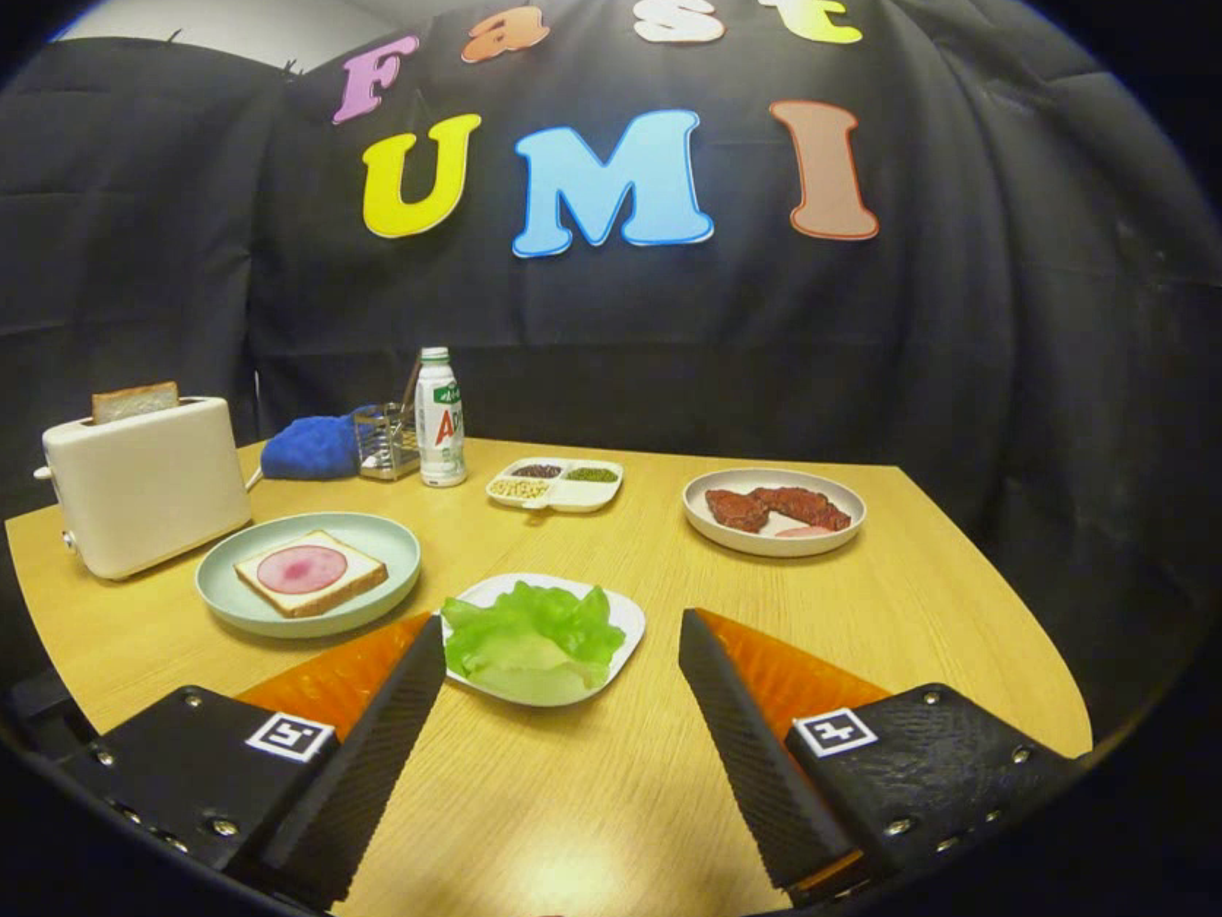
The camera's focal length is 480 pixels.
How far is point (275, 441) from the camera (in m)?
0.635
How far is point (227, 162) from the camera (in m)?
0.857
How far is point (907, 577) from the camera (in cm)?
32.9
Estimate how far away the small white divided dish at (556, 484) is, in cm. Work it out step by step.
Real span ≈ 16.5 cm
Edge pixels: (490, 482), (621, 487)
Span in pixels = √((621 − 490)² + (487 − 482)²) = 131 px
Distance from the camera = focal length × real span / span in pixels = 480 × 16.5 / 131 = 60.5 cm
